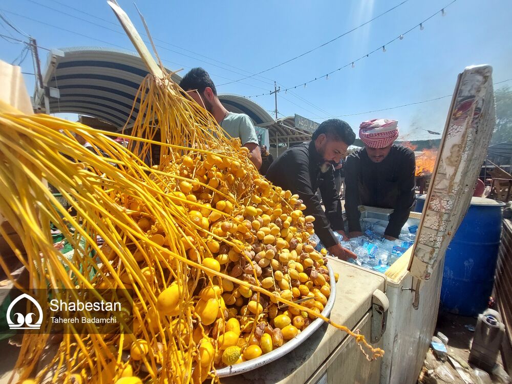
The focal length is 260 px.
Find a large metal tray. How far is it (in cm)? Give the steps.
Pixel: (287, 344)
Opposite edges: (218, 376), (335, 296)
Size in pixels = sqrt((335 - 218)^2 + (376 - 296)^2) = 142 px
Real size ≈ 33.9 cm
Distance = focal length * real size / size in pixels = 260 * 33.9 / 142 = 62.1 cm
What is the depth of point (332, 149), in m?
1.437
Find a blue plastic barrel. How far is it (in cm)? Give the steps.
Pixel: (471, 257)
Opposite edges: (462, 314), (481, 198)
Size in pixels = sqrt((481 - 462)^2 + (314 - 198)^2) = 118 px
Real size ≈ 78.6 cm
Distance = focal length * real size / size in pixels = 260 * 78.6 / 118 = 173.2 cm
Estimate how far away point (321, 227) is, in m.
1.283
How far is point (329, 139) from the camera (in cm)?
143.0
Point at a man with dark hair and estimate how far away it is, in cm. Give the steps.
Pixel: (315, 176)
Opposite edges: (318, 126), (332, 254)
Size in pixels = sqrt((332 - 318)^2 + (254 - 126)^2) = 129 px
Real size ≈ 71.2 cm
Distance = focal length * real size / size in pixels = 260 * 71.2 / 129 = 143.5 cm
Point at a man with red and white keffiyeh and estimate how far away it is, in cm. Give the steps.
Pixel: (380, 177)
Opposite edges: (381, 119), (384, 236)
Size in pixels = sqrt((384 - 381)^2 + (236 - 119)^2) = 117 px
Real size ≈ 83.8 cm
Distance = focal length * real size / size in pixels = 260 * 83.8 / 117 = 186.2 cm
